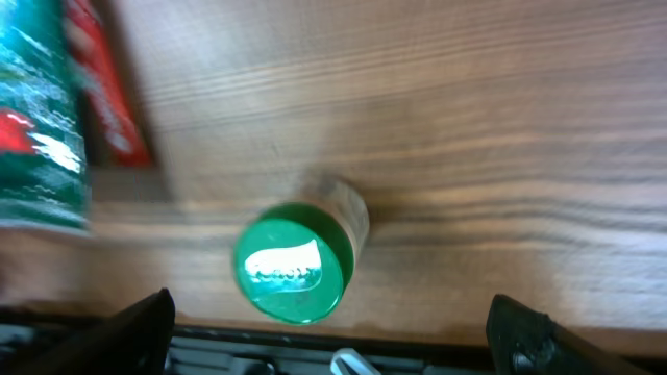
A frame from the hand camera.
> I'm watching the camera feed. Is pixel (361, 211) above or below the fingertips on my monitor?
In the picture, pixel (361, 211) is above the fingertips.
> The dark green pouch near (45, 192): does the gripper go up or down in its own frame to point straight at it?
It's down.
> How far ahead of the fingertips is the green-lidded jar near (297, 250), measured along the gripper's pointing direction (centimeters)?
Around 7.0 centimeters to go.
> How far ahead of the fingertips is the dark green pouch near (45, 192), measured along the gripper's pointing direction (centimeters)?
Around 15.5 centimeters to go.
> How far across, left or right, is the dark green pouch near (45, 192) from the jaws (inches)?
Just about 8.5 inches to the left.
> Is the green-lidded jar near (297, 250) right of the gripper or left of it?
Confirmed: left.
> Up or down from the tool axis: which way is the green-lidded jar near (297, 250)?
It's down.
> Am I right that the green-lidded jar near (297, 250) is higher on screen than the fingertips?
Yes.
